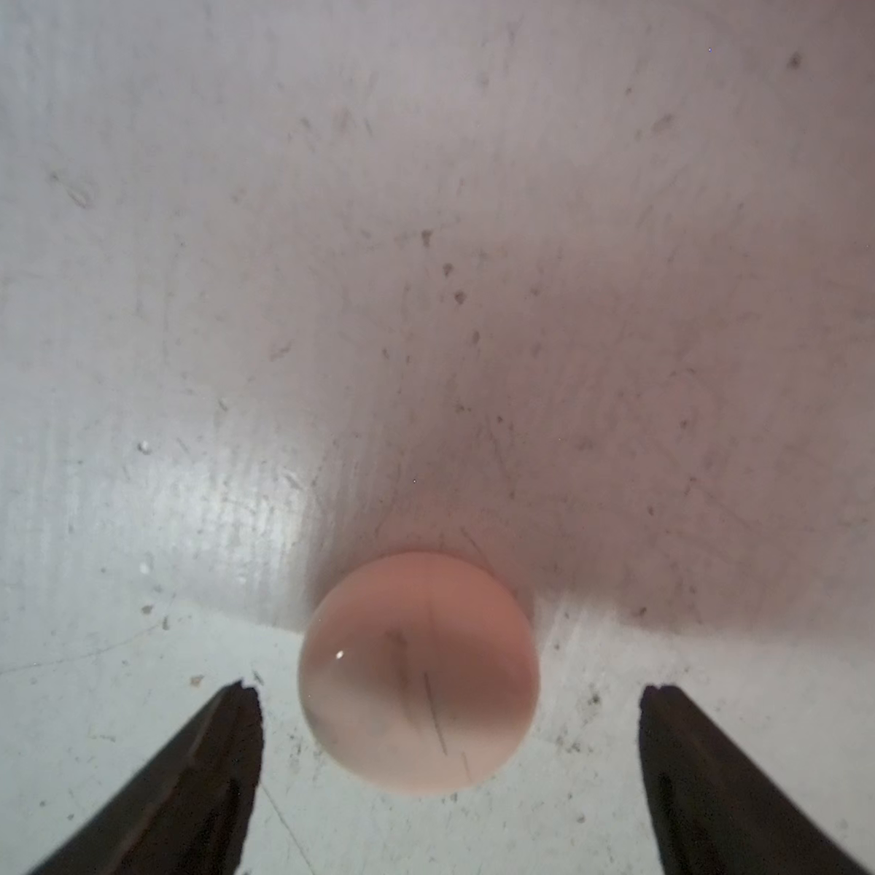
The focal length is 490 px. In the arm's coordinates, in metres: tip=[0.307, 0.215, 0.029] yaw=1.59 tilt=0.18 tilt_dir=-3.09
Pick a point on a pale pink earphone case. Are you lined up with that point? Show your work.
Pale pink earphone case: at (418, 674)
Spot straight below the gripper: (466, 717)
Error right in the picture ~ -0.009 m
Error up in the picture ~ 0.010 m
Picture right, in the arm's axes = (cos(yaw), sin(yaw)) = (cos(1.59), sin(1.59)) = (-0.019, 1.000)
Picture up, in the arm's axes = (-sin(yaw), cos(yaw)) = (-1.000, -0.019)
Move = error right * picture right + error up * picture up = -0.009 * (-0.019, 1.000) + 0.010 * (-1.000, -0.019) = (-0.010, -0.009) m
New position = tip + move = (0.307, 0.215) + (-0.010, -0.009) = (0.297, 0.206) m
Length of the move = sqrt((-0.010)**2 + (-0.009)**2) = 0.013 m
Lined up (within 0.02 m)? 0.013 < 0.02, so yes
